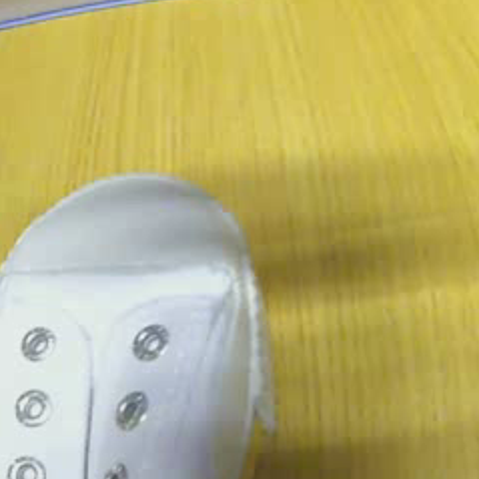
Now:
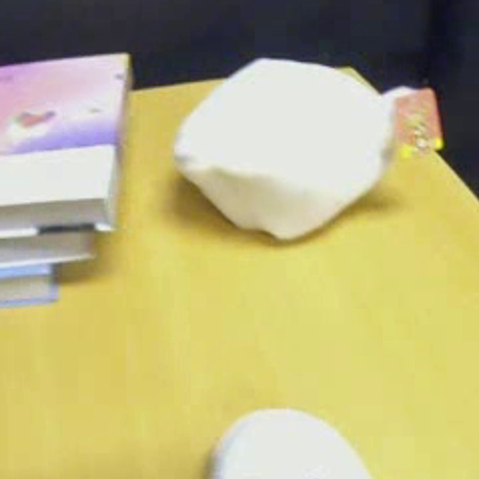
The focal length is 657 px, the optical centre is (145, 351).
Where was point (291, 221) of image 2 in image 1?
out of view
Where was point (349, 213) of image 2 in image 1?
out of view
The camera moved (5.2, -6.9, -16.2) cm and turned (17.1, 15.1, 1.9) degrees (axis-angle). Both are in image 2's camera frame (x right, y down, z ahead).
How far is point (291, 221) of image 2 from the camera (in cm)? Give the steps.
Same point in image 1: out of view, so can't triangulate
Depth by eye ≈ 46.5 cm
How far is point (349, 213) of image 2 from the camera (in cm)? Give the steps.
Same point in image 1: out of view, so can't triangulate
Depth by eye ≈ 51.2 cm
